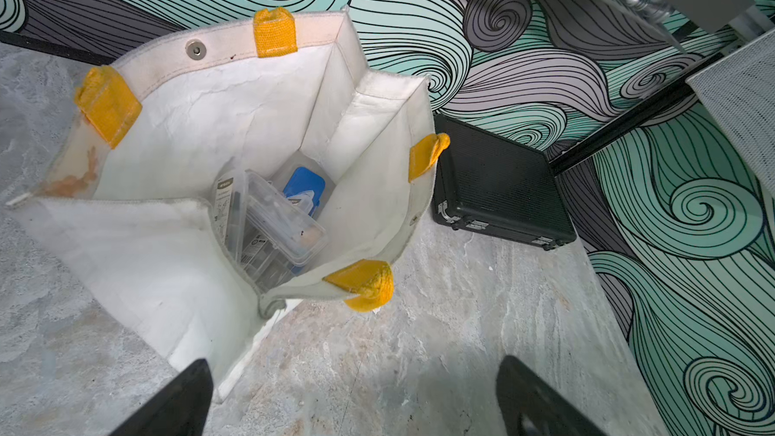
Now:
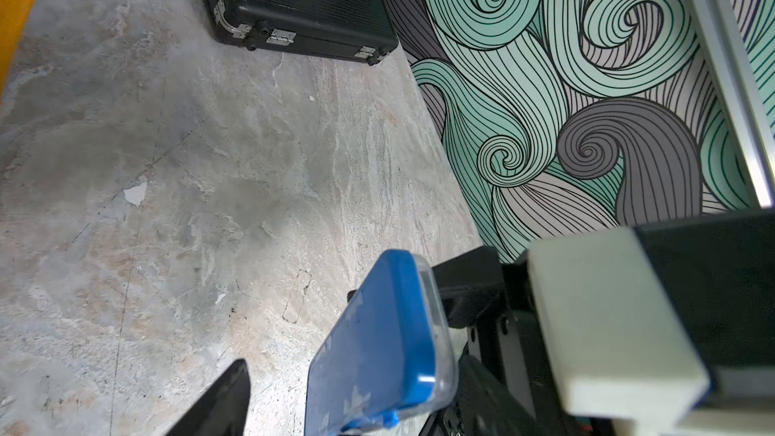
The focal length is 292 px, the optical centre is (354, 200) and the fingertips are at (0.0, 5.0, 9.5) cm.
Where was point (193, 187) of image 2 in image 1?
[404, 312]
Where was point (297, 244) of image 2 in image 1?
[463, 386]
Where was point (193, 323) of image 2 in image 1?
[386, 412]
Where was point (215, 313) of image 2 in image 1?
[400, 413]
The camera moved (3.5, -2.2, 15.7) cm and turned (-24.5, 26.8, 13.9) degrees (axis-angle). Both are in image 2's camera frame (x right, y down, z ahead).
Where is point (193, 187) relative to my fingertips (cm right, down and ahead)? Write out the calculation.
In image 1: (404, 312)
Lens distortion: small
Without the rotation = (404, 312) rotated by (24.5, -26.8, -13.9) degrees = (274, 184)
Shift in x = 274 − 193 = 81 px
Pixels from centre = 274 − 354 = -80 px
Depth = (focal length × move right − pixels from centre × move ahead) / shift = (292 × 3.5 − (-80) × 15.7) / 81 = (1022 − (-1256)) / 81 = 2278 / 81 = 28.1 cm
Right of the camera = (x − centre x) × depth / focal length = (193 − 354) × 28.1 / 292 = -15.5 cm
Down from the camera = (y − centre y) × depth / focal length = (187 − 200) × 28.1 / 292 = -1.3 cm
Offset = (right, down, depth) − fingertips = (-15.5, -1.3, 28.1) − (0.0, 5.0, 9.5) = (-15.5, -6.3, 18.6) cm
Between the fingers? no
